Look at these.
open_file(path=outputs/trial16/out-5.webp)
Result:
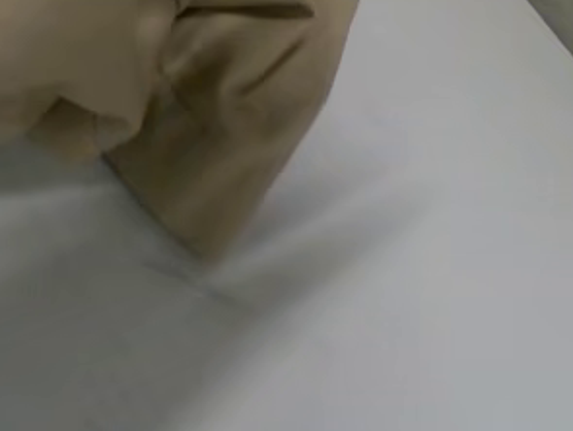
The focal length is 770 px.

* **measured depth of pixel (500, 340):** 0.348 m
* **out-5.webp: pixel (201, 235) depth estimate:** 0.266 m
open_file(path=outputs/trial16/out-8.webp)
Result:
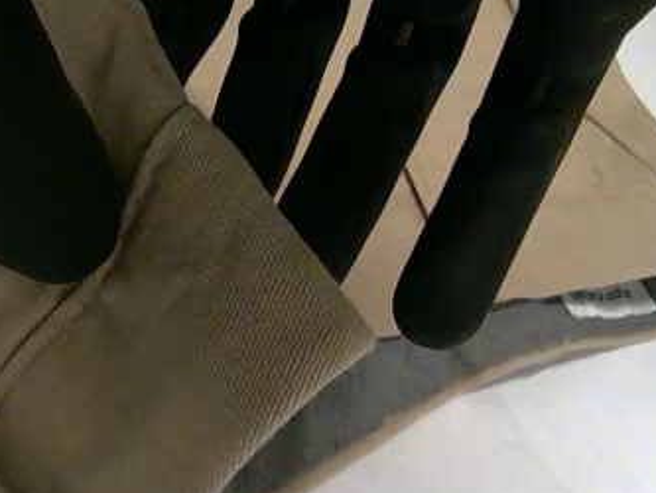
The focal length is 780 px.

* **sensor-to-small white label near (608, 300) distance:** 0.303 m
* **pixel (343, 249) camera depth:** 0.141 m
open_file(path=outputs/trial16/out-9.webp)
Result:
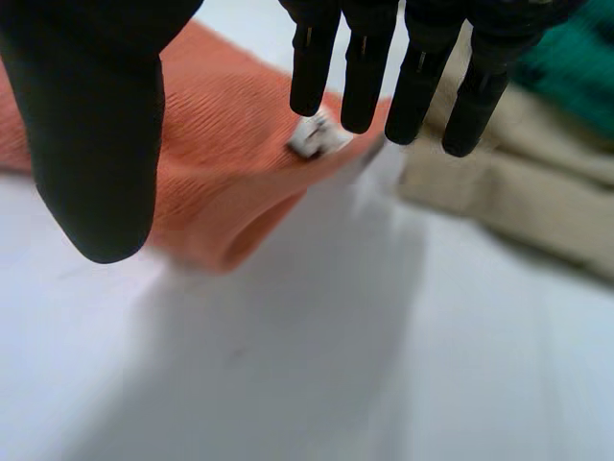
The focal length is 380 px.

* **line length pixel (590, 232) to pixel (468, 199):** 0.066 m
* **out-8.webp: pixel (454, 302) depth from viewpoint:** 0.127 m
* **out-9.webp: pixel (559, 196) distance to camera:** 0.206 m
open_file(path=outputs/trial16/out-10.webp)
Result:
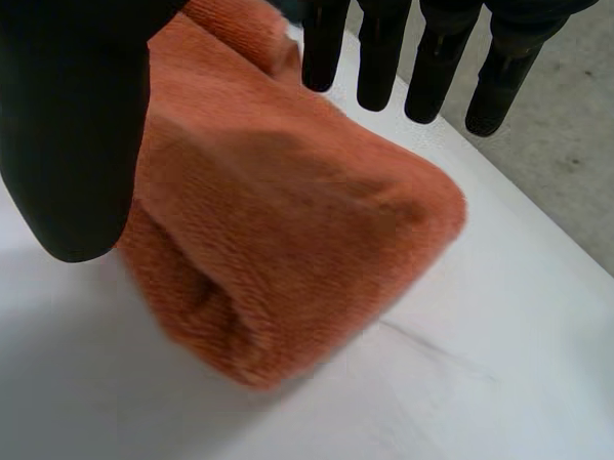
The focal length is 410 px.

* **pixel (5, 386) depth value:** 0.104 m
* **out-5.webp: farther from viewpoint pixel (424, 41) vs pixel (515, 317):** Pixel (424, 41)
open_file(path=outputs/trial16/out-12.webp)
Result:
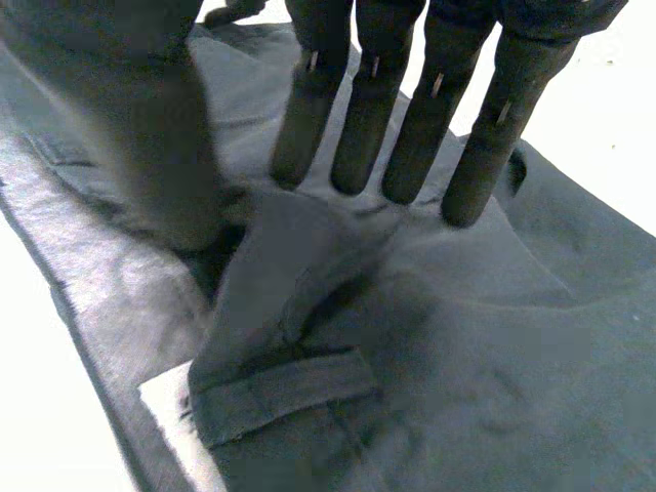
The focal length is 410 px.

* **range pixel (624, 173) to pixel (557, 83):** 0.165 m
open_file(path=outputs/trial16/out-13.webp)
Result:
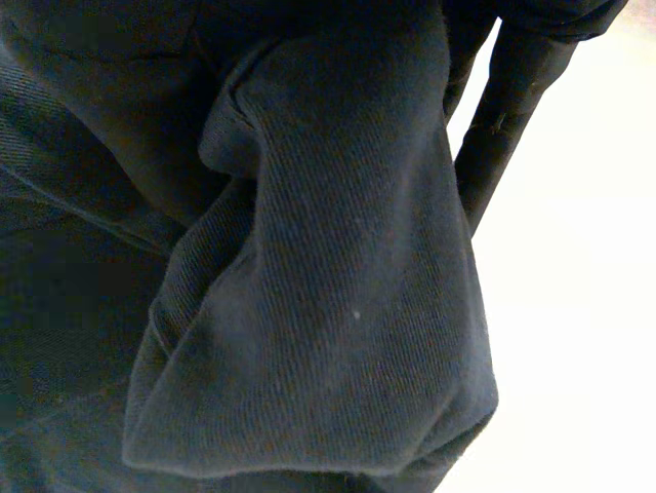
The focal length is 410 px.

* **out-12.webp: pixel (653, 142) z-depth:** 0.554 m
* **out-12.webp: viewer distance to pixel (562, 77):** 0.601 m
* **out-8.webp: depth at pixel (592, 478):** 0.245 m
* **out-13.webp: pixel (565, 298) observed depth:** 0.575 m
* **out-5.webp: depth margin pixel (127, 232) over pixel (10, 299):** 0.035 m
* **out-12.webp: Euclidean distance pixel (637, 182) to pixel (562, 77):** 0.187 m
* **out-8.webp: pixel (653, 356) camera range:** 0.307 m
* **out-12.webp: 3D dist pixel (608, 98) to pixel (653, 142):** 0.087 m
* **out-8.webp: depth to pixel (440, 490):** 0.205 m
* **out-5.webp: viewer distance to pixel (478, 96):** 0.477 m
